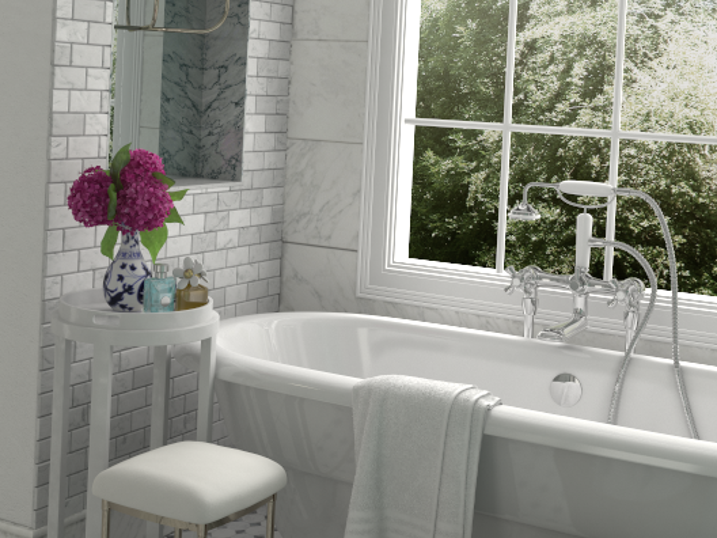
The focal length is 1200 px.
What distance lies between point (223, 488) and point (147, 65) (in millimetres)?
1690

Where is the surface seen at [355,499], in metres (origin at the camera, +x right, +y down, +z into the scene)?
(-0.01, 0.55, 3.00)

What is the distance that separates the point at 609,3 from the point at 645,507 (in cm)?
672

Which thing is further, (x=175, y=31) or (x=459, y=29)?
(x=459, y=29)

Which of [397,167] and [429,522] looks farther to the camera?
[397,167]

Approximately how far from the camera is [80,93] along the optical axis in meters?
3.48

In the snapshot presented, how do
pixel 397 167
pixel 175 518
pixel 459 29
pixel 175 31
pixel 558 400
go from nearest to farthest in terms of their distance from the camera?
pixel 175 518
pixel 558 400
pixel 175 31
pixel 397 167
pixel 459 29

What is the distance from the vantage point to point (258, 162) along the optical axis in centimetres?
431

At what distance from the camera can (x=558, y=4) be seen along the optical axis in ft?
30.0

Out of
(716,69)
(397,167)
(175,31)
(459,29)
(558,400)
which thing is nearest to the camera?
(558,400)

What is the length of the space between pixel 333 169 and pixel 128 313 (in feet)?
4.60

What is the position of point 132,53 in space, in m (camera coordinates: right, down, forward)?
(-0.75, -0.71, 3.93)

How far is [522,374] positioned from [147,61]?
1.60 metres

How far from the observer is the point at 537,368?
373 centimetres

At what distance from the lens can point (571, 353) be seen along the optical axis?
3684 mm

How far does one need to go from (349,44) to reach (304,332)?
3.46 ft

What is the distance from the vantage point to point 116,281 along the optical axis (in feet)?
10.8

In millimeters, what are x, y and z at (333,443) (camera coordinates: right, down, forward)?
(-65, 454, 3249)

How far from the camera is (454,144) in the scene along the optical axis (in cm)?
971

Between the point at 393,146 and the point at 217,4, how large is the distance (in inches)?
31.5

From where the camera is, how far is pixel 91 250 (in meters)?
3.62

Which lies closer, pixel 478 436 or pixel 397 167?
pixel 478 436

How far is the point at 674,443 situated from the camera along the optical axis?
108 inches
